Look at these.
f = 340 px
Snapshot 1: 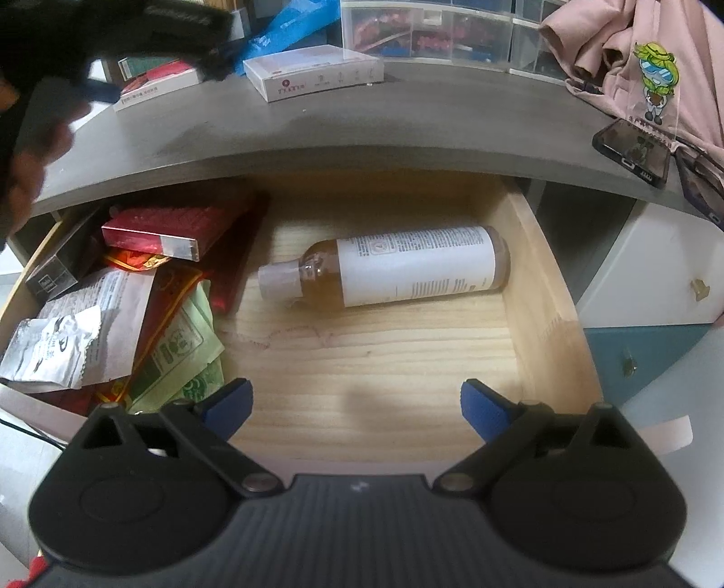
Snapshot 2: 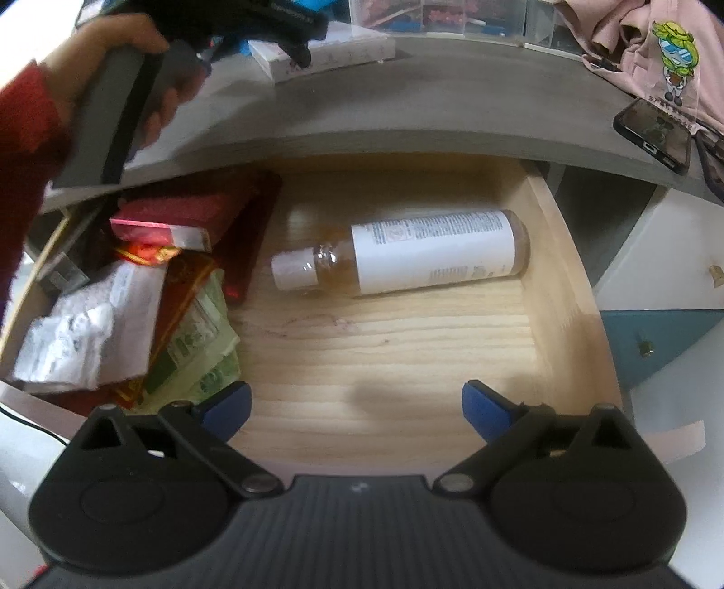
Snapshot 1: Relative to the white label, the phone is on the right in the image.
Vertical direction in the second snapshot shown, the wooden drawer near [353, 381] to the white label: up.
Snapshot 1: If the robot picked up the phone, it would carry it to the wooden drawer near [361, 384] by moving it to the left in the frame.
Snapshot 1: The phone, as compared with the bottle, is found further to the right in the image.
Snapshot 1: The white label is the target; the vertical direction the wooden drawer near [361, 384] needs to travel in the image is up.
